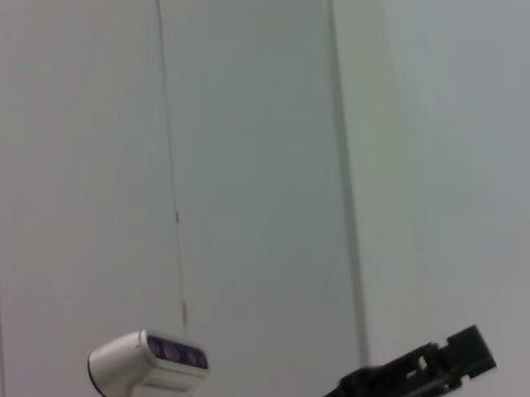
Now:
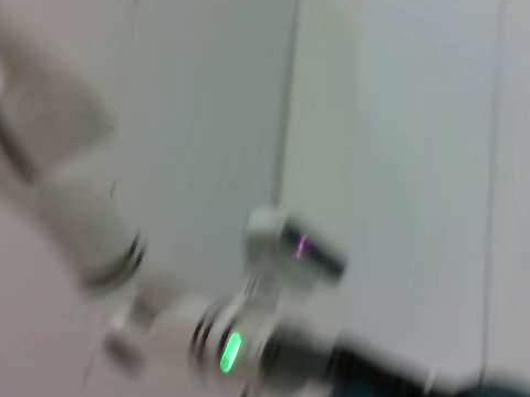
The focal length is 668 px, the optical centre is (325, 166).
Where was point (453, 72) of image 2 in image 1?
[491, 48]
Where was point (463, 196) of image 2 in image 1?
out of view
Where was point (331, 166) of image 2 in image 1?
[390, 177]
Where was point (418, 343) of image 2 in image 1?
[518, 382]
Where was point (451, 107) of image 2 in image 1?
[499, 91]
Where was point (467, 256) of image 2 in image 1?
out of view
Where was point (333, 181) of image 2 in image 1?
[395, 194]
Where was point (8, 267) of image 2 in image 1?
[84, 345]
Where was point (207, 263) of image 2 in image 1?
[285, 303]
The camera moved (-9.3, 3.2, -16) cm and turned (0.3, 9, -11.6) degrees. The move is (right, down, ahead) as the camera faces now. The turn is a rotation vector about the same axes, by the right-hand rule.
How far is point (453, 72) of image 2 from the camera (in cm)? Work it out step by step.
Match in image 1: (491, 48)
Lens distortion: small
With the camera's turn undone = (491, 48) rotated by (-0.3, -9, 11.6) degrees = (403, 79)
Parallax in x = 403 - 453 = -50 px
Pixels from centre = 403 - 325 = 78 px
Depth = (focal length * move right - pixels from centre * move ahead) / parallax = (668 * (-9.3) - 78 * (-16)) / (-50) = (-6212.4 - (-1248)) / (-50) = -4964.4 / (-50) = 99.3 cm
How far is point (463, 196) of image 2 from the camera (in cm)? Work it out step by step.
Match in image 1: out of view, so can't triangulate
Depth by eye ~ 94.2 cm
